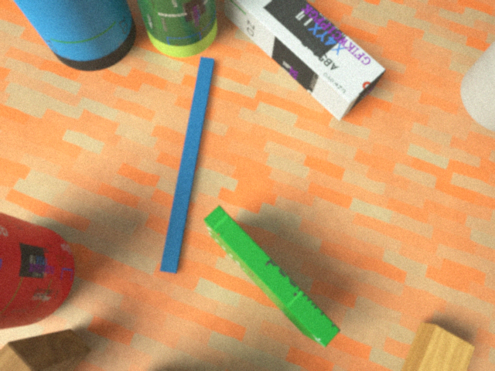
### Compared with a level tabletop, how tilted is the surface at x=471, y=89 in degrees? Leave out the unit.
86

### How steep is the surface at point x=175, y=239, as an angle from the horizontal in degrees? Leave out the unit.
0

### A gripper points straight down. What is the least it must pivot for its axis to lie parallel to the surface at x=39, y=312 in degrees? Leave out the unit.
0

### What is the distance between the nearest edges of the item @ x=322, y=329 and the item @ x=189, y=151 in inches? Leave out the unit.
0.7

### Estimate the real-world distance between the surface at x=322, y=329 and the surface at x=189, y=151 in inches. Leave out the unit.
6.1

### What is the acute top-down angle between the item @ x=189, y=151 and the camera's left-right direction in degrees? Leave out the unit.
82

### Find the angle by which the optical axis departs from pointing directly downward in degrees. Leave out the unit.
16

